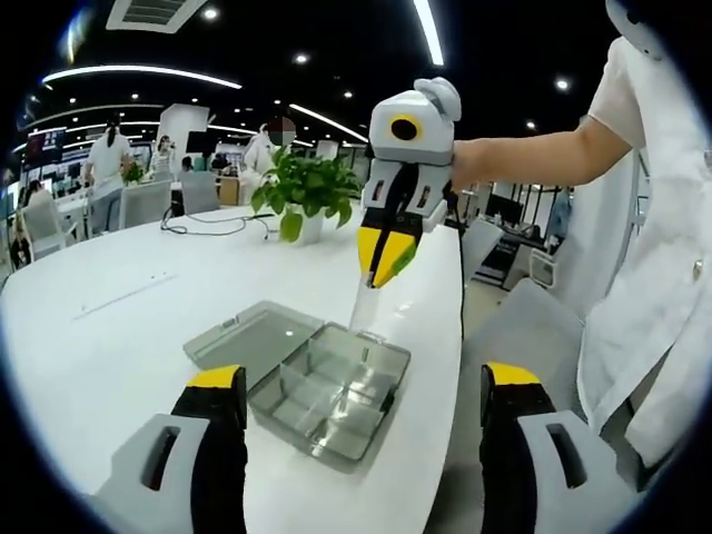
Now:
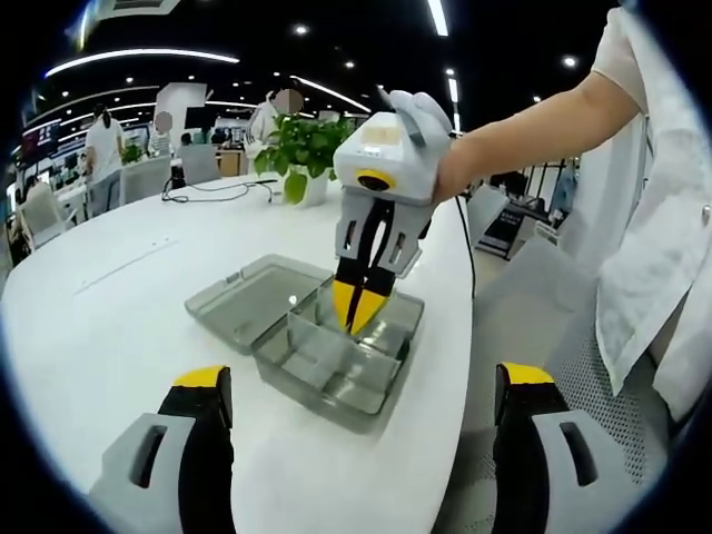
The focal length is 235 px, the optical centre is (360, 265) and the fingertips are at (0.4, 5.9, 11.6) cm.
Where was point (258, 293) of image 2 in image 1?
[253, 339]
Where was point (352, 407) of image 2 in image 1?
[337, 453]
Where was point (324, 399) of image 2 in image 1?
[312, 445]
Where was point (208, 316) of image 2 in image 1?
[205, 360]
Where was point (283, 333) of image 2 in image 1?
[275, 382]
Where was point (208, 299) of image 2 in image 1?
[205, 344]
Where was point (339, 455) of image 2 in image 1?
[325, 496]
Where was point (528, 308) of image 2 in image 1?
[515, 354]
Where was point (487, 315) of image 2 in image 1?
[476, 356]
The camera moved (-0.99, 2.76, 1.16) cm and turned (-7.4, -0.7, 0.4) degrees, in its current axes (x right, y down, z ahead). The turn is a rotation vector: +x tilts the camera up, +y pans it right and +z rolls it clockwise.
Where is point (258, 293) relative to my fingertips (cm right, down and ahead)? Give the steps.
In image 1: (253, 339)
Lens distortion: too large to triangulate
Depth by eye ~ 26.4 cm
Right of the camera ~ -12.4 cm
Down from the camera ~ 3.3 cm
Offset = (right, down, depth) - fingertips = (-12.4, 3.3, 26.4) - (0.4, 5.9, 11.6) = (-12.8, -2.6, 14.8) cm
Would closing now pinch that exact spot? no
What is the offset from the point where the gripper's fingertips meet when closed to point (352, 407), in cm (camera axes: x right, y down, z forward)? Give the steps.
In image 1: (337, 453)
Lens distortion: too large to triangulate
Depth by eye ~ 13.9 cm
Right of the camera ~ -0.6 cm
Down from the camera ~ 9.7 cm
Offset = (right, down, depth) - fingertips = (-0.6, 9.7, 13.9) - (0.4, 5.9, 11.6) = (-1.0, 3.8, 2.3) cm
Would closing now pinch that exact spot? no
